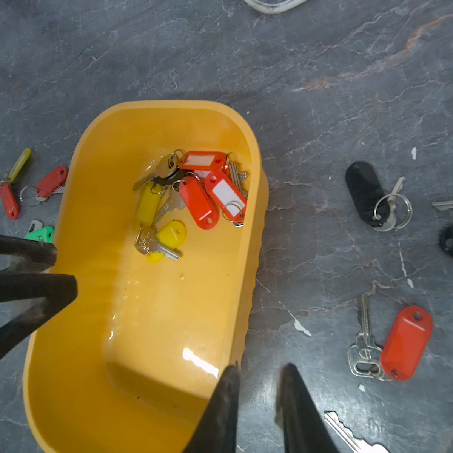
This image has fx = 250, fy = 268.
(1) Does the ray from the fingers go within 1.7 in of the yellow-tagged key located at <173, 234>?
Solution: No.
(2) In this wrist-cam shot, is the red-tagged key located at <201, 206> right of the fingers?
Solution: No.
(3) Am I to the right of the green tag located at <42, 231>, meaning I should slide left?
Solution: Yes.
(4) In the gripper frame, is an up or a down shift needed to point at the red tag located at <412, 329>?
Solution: down
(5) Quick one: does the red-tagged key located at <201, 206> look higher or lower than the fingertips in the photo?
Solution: Higher.
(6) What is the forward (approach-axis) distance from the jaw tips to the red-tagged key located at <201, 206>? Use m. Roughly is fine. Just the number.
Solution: 0.15
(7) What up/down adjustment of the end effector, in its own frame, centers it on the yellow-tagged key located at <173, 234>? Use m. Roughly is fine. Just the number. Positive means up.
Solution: -0.03
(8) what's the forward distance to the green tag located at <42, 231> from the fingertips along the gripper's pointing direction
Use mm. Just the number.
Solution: 199
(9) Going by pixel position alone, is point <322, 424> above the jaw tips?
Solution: No.
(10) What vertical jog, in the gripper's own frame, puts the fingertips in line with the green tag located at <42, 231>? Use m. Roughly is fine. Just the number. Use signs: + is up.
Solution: -0.05
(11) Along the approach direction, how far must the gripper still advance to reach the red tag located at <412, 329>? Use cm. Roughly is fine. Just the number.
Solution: 6
